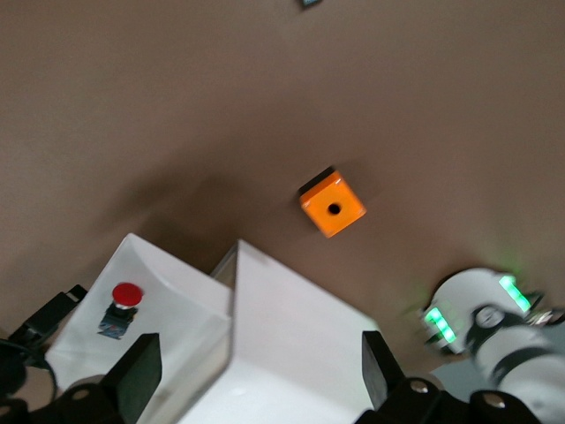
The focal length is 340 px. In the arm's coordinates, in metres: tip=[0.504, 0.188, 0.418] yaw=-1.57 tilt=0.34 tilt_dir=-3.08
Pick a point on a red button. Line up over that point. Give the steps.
Red button: at (126, 293)
Going straight down, the gripper lands at: (268, 132)
Gap right in the image ~ -0.198 m
Gap up in the image ~ -0.177 m
Image right, in the arm's axes = (cos(yaw), sin(yaw)) = (cos(-1.57), sin(-1.57)) = (0.001, -1.000)
Image up, in the arm's axes = (-sin(yaw), cos(yaw)) = (1.000, 0.001)
Move = gap right * image right + gap up * image up = -0.198 * (0.001, -1.000) + (-0.177) * (1.000, 0.001) = (-0.177, 0.198) m
Goal = tip + move = (0.504, 0.188) + (-0.177, 0.198) = (0.327, 0.386) m
Length of the move = sqrt((-0.177)**2 + 0.198**2) = 0.266 m
Lined up before the move (within 0.02 m)? 0.266 >= 0.02, so no
